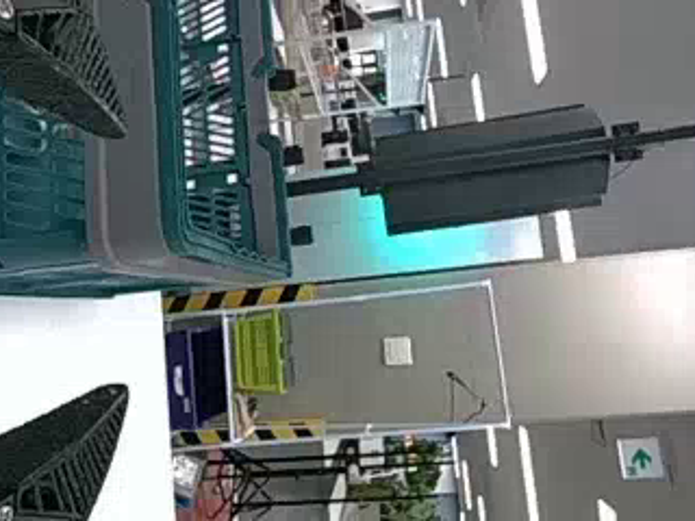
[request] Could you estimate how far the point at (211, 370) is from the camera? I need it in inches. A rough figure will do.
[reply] 79 in
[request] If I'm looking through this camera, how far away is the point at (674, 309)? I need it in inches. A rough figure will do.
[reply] 81 in
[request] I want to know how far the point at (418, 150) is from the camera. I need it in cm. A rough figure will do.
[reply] 155 cm
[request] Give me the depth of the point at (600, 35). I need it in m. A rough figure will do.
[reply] 3.29 m
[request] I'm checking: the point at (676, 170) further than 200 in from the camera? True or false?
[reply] false
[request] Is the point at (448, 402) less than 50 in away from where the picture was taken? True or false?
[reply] false
